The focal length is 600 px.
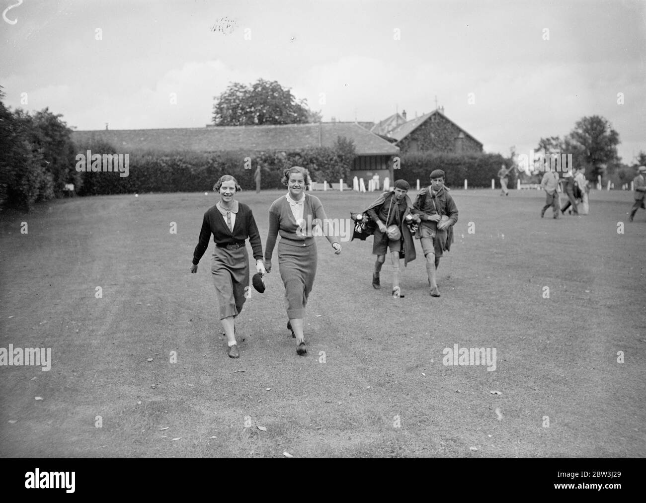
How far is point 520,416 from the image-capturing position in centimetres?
511

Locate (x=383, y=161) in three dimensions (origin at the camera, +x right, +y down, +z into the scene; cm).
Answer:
(535, -795, 5328)

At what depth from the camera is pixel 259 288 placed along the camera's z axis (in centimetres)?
676

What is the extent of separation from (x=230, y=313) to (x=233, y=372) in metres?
0.85

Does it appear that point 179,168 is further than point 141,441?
Yes

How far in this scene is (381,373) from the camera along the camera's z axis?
625cm

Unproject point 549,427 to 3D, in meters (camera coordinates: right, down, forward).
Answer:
(1.84, 1.43, 4.89)

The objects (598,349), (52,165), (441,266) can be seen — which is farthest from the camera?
(52,165)

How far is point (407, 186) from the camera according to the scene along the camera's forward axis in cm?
1020

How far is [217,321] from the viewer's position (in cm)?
843

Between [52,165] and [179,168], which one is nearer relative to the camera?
[52,165]

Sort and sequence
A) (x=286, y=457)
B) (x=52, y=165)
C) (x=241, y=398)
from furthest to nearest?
(x=52, y=165)
(x=241, y=398)
(x=286, y=457)

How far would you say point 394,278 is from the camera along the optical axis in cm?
1010

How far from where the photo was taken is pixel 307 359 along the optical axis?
6.75 metres

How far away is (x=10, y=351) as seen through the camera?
6.88m

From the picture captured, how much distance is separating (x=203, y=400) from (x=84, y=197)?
3102 centimetres

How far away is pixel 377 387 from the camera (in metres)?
5.86

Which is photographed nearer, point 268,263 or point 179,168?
point 268,263

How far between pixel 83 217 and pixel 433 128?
45.9 metres

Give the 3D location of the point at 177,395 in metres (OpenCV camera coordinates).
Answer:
(-1.37, 1.36, 5.66)

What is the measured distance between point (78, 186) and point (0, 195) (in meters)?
25.4

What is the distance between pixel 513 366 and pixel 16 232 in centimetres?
1509

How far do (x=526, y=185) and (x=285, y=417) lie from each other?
185 ft
